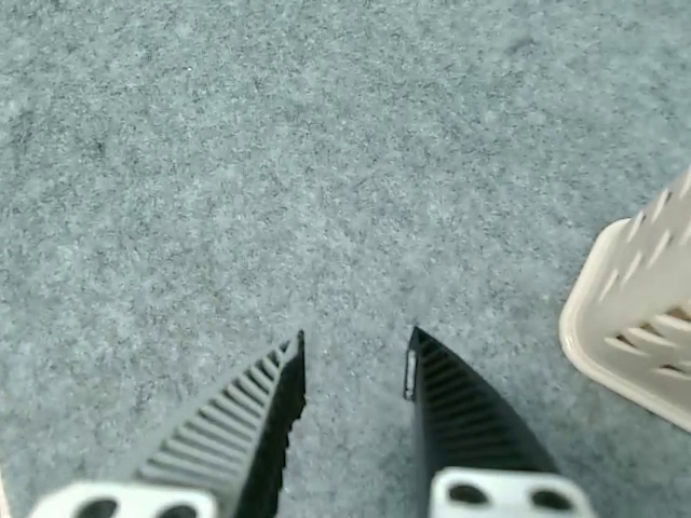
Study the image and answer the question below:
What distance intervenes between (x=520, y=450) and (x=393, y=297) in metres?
0.112

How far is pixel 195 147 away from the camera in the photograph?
228 mm

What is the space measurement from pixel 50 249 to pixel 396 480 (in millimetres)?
172

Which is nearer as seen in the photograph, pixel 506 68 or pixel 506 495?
pixel 506 495

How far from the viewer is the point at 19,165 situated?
0.750 feet

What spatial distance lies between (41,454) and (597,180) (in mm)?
248

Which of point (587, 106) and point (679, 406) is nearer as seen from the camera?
point (679, 406)

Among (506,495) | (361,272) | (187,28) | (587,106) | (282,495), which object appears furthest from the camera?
(187,28)

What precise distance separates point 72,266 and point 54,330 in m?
0.028

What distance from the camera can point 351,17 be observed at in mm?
253

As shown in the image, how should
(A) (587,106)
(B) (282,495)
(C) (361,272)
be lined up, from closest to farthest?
(B) (282,495) < (C) (361,272) < (A) (587,106)

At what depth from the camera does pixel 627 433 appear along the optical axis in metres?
0.174

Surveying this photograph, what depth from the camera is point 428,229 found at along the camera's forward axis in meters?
0.207

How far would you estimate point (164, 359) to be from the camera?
7.54 inches

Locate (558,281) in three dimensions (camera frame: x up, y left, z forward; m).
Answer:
(-0.008, -0.086, 0.196)

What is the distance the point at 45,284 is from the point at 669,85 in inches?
11.60

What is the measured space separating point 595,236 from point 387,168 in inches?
3.61

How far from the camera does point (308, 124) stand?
0.754 feet

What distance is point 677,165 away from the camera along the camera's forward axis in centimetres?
21.3

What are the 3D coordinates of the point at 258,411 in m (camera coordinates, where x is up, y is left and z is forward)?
(-0.030, 0.017, 0.097)

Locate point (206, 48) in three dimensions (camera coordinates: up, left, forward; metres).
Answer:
(0.108, 0.070, 0.250)

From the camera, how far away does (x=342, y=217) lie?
21.1 centimetres

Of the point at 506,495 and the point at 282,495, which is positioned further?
the point at 282,495
